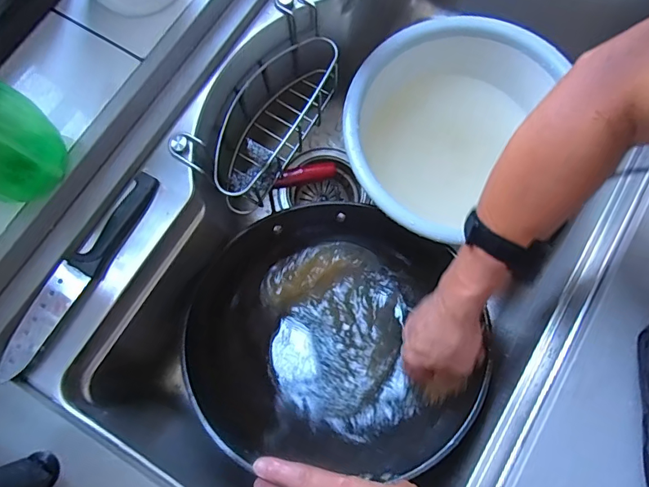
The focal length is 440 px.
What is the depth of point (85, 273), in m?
0.412
